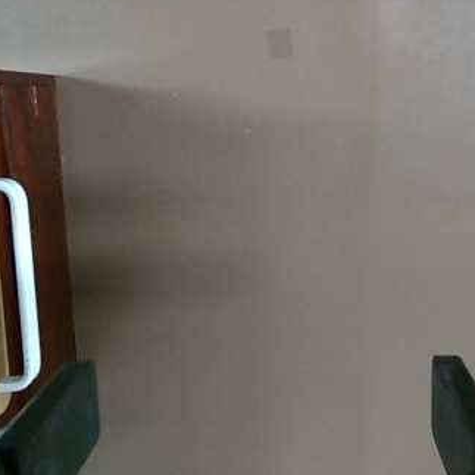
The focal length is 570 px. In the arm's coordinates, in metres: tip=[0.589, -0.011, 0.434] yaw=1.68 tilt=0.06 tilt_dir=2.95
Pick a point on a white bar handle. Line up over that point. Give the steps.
White bar handle: at (21, 277)
Where the gripper would land: (282, 161)
Error right in the picture ~ -0.201 m
Error up in the picture ~ -0.068 m
Picture right, in the arm's axes = (cos(yaw), sin(yaw)) = (cos(1.68), sin(1.68)) = (-0.109, 0.994)
Picture up, in the arm's axes = (-sin(yaw), cos(yaw)) = (-0.994, -0.109)
Move = error right * picture right + error up * picture up = -0.201 * (-0.109, 0.994) + (-0.068) * (-0.994, -0.109) = (0.090, -0.192) m
Goal = tip + move = (0.589, -0.011) + (0.090, -0.192) = (0.679, -0.203) m
Length of the move = sqrt(0.090**2 + (-0.192)**2) = 0.212 m
Lined up before the move (within 0.02 m)? 0.212 >= 0.02, so no
